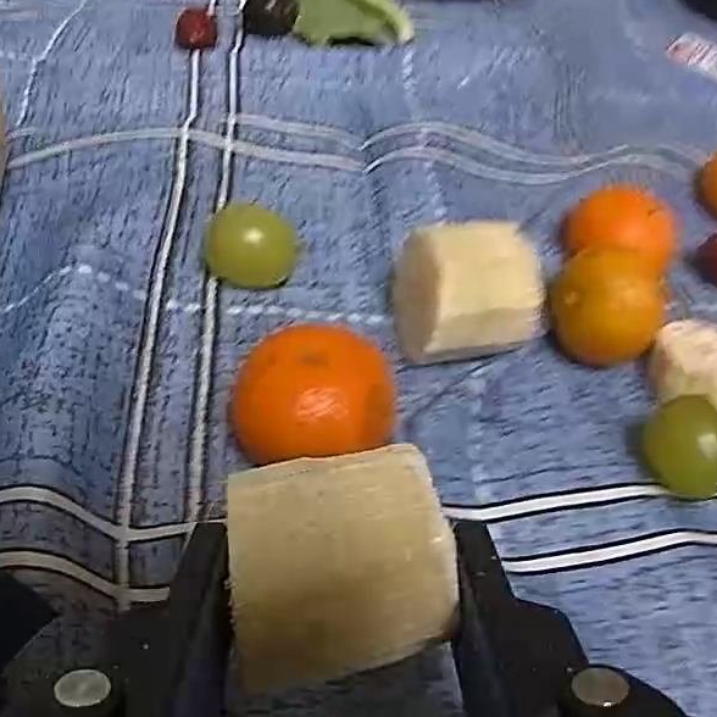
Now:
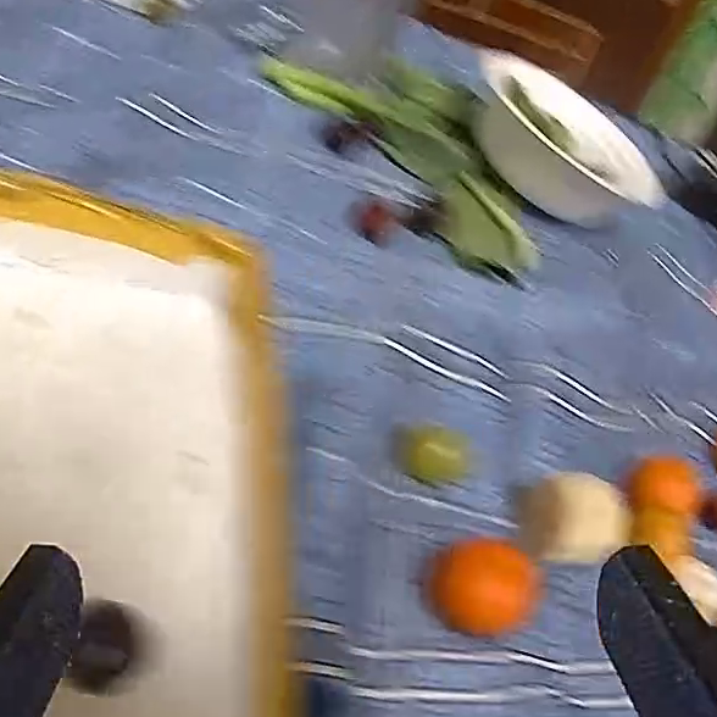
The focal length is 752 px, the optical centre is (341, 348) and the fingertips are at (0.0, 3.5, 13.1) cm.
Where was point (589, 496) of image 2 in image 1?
[457, 236]
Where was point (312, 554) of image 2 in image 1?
[43, 399]
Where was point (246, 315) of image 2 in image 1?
out of view
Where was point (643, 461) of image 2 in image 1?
[579, 202]
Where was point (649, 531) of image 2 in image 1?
[591, 281]
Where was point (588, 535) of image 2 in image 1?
[464, 293]
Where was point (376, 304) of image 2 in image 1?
[188, 105]
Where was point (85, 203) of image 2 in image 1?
out of view
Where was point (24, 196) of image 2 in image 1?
out of view
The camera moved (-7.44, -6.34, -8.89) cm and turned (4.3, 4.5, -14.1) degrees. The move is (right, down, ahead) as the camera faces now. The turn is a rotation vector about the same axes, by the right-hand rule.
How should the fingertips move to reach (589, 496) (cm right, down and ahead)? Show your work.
Same point in image 1: (457, 236)
Lens distortion: large, but it has little effect on this depth
Corrected for the turn = (457, 236) rotated by (-4.3, -4.5, 14.1) degrees = (414, 317)
Parallax in y = 317 - 496 = -179 px
Pixels from centre = 317 - 348 = -31 px
Depth = (focal length × move down - pixels from centre × move ahead) / parallax = (752 × (-6.34) - (-31) × (-8.89)) / (-179) = (-4767.68 - 275.59) / (-179) = -5043.27 / (-179) = 28.2 cm
Right of the camera ≈ 9.8 cm
Down from the camera ≈ 5.8 cm
From the fingertips = (right, down, depth) - fingertips = (9.8, 5.8, 28.2) - (0.0, 3.5, 13.1) = (9.8, 2.3, 15.1) cm
Is that point where the fingertips would close? no
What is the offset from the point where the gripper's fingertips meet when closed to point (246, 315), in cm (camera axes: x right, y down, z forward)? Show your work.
Same point in image 1: out of view, so can't triangulate
Estimated depth ≈ 29.4 cm
Right of the camera = (x - centre x) × depth / focal length = (246 - 341) × 29.4 / 752 = -3.7 cm
Down from the camera = (y - centre y) × depth / focal length = (315 - 348) × 29.4 / 752 = -1.3 cm
From the fingertips = (right, down, depth) - fingertips = (-3.7, -1.3, 29.4) - (0.0, 3.5, 13.1) = (-3.7, -4.8, 16.3) cm
Is that point where the fingertips would close? no
